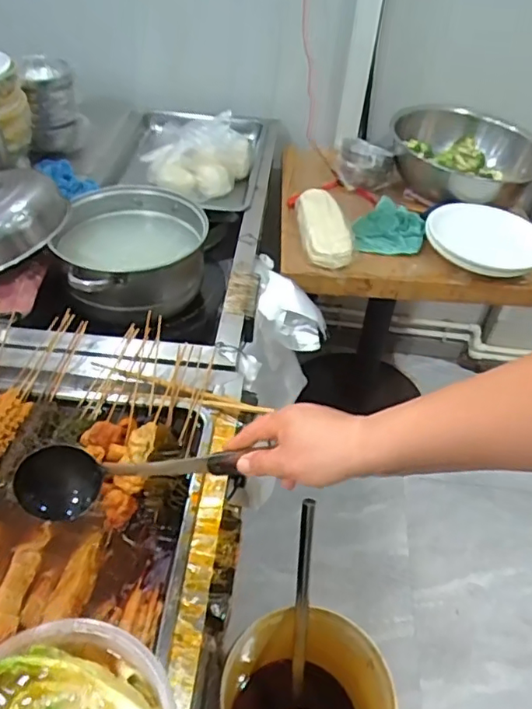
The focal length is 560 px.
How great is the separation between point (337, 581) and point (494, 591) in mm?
426

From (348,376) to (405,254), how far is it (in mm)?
951

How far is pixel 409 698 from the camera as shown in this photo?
1.298 metres

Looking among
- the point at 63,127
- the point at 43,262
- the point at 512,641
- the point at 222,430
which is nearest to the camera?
the point at 222,430

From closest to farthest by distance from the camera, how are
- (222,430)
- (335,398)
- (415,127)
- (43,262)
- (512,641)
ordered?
(222,430) → (43,262) → (512,641) → (415,127) → (335,398)

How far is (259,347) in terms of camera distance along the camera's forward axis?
115.6cm

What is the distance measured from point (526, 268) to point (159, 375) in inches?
33.60

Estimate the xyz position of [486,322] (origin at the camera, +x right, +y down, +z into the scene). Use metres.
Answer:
(0.817, -0.120, 2.093)

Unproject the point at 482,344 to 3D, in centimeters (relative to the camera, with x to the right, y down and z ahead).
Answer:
(80.8, -3.9, 210.6)

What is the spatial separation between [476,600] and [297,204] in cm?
112.7

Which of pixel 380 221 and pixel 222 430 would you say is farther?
pixel 380 221

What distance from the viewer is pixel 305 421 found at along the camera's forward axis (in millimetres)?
499

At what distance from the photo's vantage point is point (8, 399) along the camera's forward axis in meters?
0.753

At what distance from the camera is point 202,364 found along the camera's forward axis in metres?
0.856

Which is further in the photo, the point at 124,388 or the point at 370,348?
the point at 370,348

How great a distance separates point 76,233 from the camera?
1001mm

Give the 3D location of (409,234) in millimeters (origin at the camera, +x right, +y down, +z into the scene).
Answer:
(336, -281, 1321)

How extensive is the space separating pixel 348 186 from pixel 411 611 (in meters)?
1.116

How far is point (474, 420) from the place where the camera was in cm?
42.4

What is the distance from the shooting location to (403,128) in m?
1.669

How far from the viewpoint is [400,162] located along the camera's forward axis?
1.458 m

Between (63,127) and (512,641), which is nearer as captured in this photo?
(63,127)

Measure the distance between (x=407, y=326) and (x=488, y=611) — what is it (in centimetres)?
105.1
